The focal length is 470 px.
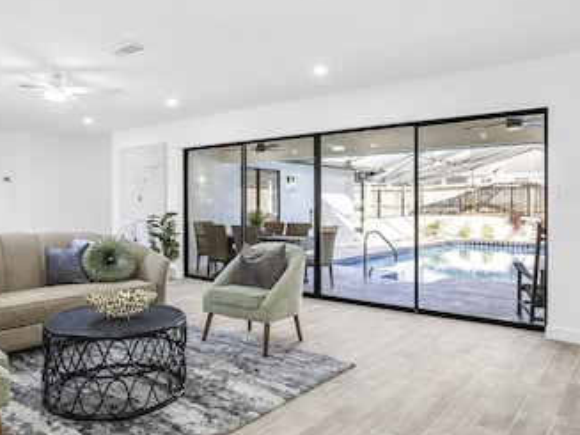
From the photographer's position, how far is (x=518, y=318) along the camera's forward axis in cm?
496

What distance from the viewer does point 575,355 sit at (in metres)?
3.99

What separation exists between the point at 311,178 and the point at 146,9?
12.3 feet

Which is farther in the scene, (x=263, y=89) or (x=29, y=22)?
(x=263, y=89)

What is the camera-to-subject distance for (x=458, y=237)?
5839mm

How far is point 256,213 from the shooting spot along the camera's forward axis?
7.08m

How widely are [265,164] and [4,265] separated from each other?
4005mm

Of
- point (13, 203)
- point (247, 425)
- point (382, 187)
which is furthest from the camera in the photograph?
point (13, 203)

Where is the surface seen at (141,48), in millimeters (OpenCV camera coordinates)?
(-1328, -1492, 4064)

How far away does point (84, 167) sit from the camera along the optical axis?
9.14 meters

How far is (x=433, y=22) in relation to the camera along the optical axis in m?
3.62

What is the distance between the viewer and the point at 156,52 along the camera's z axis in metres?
4.17

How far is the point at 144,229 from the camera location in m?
7.94

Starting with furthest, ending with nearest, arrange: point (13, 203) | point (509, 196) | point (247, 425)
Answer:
point (13, 203)
point (509, 196)
point (247, 425)

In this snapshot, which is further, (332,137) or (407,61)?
(332,137)

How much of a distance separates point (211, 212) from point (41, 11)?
458 cm

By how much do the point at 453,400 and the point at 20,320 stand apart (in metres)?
3.11

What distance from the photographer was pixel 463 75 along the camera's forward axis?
16.3 feet

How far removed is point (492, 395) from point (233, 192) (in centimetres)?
495

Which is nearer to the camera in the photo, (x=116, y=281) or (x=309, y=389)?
(x=309, y=389)

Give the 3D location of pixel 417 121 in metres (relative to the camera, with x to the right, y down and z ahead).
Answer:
(1.36, -1.05, 5.23)

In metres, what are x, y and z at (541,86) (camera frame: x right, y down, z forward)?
(2.31, -1.22, 4.54)

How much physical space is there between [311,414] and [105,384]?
4.46 ft
